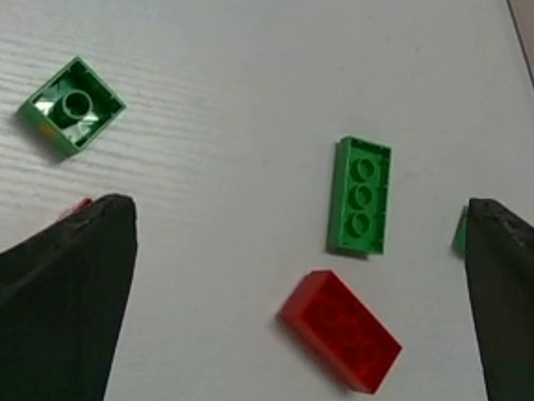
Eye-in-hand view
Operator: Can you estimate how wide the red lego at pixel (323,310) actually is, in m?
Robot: About 0.036 metres, judging by the image.
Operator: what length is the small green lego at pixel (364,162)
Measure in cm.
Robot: It's about 6.5 centimetres long.
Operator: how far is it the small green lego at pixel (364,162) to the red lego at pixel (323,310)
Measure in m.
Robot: 0.093 metres or so.
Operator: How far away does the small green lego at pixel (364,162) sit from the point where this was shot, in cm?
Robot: It's roughly 42.7 centimetres from the lens.
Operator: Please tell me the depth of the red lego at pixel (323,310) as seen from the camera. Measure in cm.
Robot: Somewhere near 37.8 centimetres.
